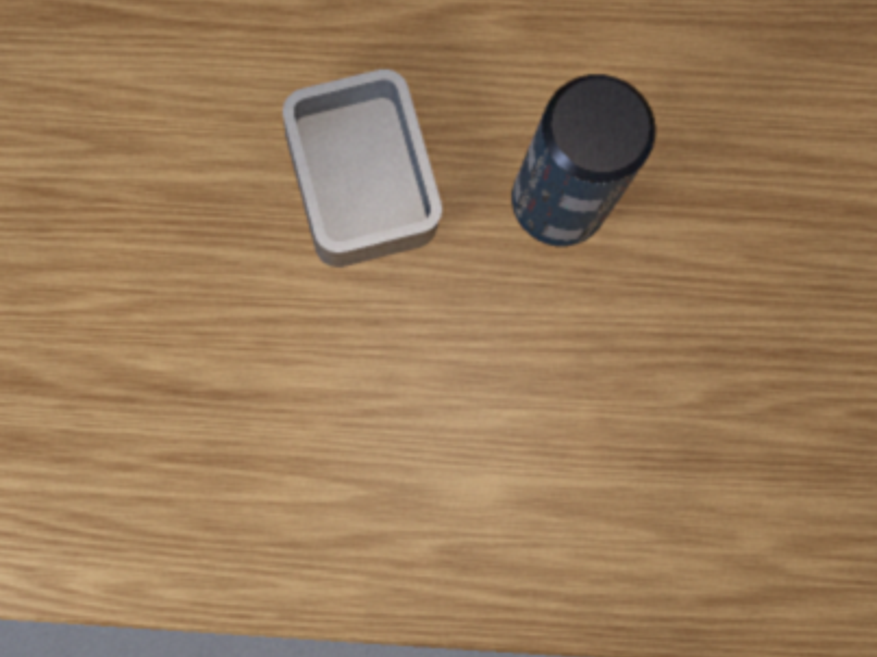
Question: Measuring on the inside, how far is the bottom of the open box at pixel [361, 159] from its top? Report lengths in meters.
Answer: approximately 0.030 m

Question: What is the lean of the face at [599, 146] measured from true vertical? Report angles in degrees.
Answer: approximately 90°

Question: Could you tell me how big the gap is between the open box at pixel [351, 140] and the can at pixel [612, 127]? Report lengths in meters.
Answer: approximately 0.041 m

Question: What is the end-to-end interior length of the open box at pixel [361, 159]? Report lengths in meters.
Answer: approximately 0.080 m

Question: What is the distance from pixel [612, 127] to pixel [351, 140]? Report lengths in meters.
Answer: approximately 0.178 m

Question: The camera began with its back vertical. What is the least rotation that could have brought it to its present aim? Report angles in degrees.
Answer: approximately 79°

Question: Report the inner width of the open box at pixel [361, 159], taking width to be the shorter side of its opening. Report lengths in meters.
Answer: approximately 0.057 m

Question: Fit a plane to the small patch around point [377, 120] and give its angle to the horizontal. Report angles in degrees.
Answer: approximately 0°

